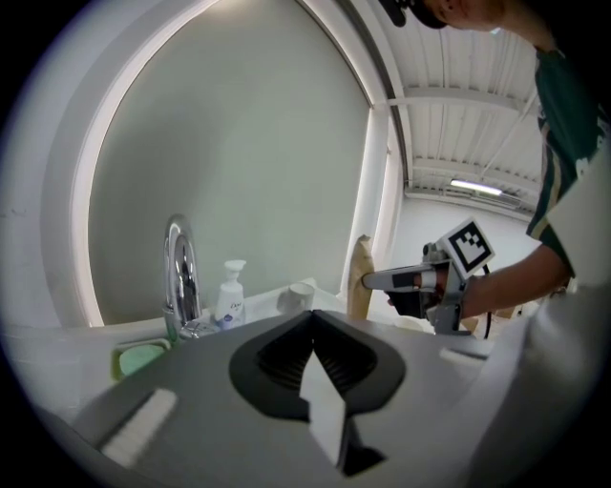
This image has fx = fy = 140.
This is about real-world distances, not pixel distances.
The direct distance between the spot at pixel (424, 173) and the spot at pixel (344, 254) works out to 3.5 meters.
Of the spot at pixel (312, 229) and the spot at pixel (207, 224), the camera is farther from the spot at pixel (312, 229).
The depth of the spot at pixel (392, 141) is 1.7 meters.
